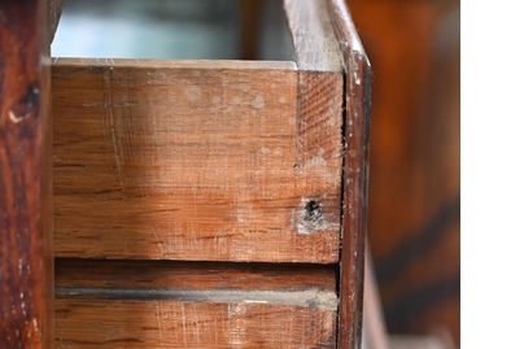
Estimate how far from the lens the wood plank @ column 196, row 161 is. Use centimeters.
Maybe 49.1 centimeters.
